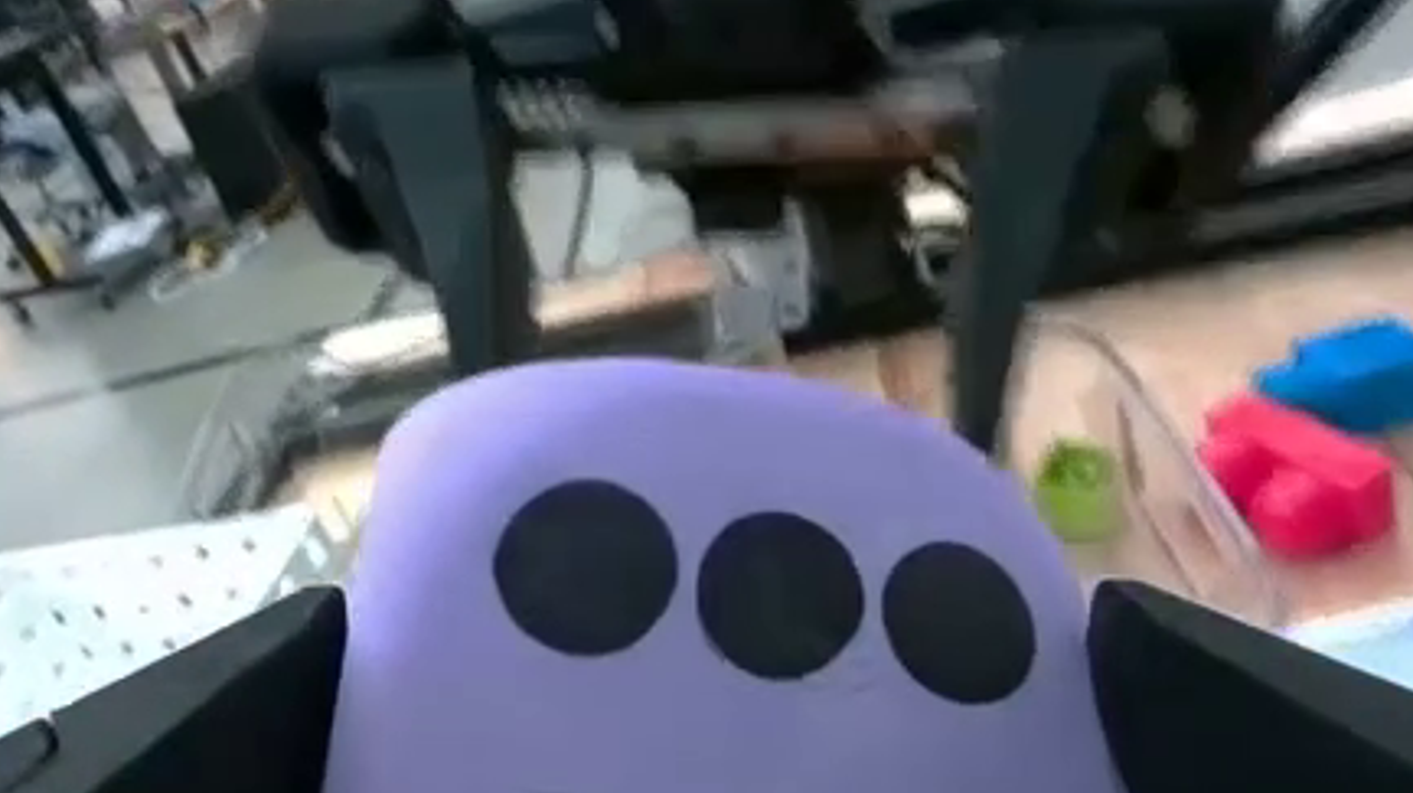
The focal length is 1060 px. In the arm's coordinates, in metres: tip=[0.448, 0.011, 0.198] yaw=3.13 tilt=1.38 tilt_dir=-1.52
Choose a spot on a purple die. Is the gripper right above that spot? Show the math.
Purple die: at (726, 788)
Where the gripper would land: (726, 626)
Error right in the image ~ -0.003 m
Error up in the image ~ -0.018 m
Image right, in the arm's axes = (cos(yaw), sin(yaw)) = (cos(3.13), sin(3.13)) = (-1.000, 0.012)
Image up, in the arm's axes = (-sin(yaw), cos(yaw)) = (-0.012, -1.000)
Move = error right * image right + error up * image up = -0.003 * (-1.000, 0.012) + (-0.018) * (-0.012, -1.000) = (0.003, 0.018) m
Goal = tip + move = (0.448, 0.011) + (0.003, 0.018) = (0.451, 0.029) m
Length of the move = sqrt(0.003**2 + 0.018**2) = 0.018 m
Lined up (within 0.02 m)? 0.018 < 0.02, so yes
